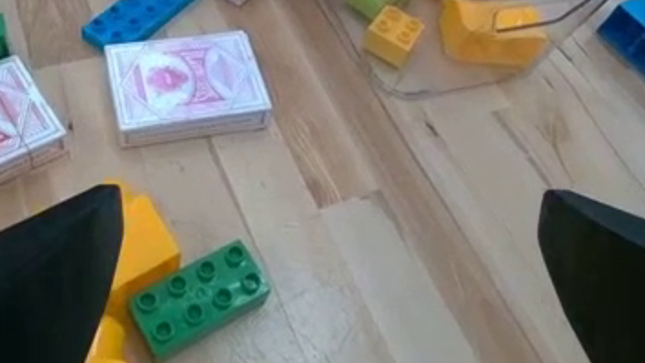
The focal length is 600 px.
Checking alignment with the blue brick located at column 143, row 10: does the arm go left or right? Reply in plain English. -> Left, as far as I can tell.
How much does the wrist need to advance for the fingertips to be even with the blue brick located at column 143, row 10? Reply in plain English. -> 306 mm.
